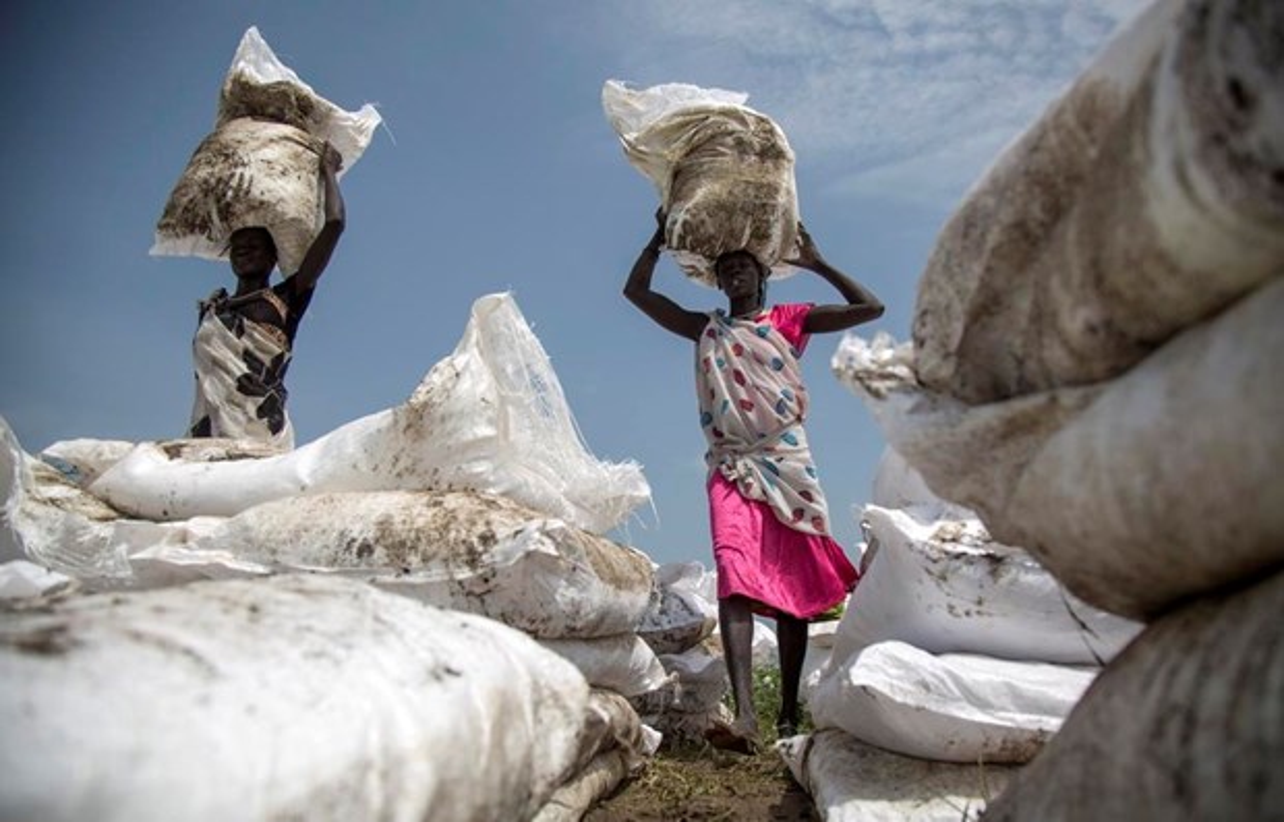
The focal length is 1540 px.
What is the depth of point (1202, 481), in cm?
238.1
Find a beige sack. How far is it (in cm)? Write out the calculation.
Pixel: (711, 172)
Endpoints: (618, 81), (790, 270)
Size in pixels = √((790 - 618)² + (270 - 81)²) = 256 px
Real size ≈ 82.5 cm
Distance = focal length × real size / size in pixels = 1540 × 82.5 / 256 = 496.3 cm
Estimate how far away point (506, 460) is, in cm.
408.3
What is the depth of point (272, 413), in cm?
507.1
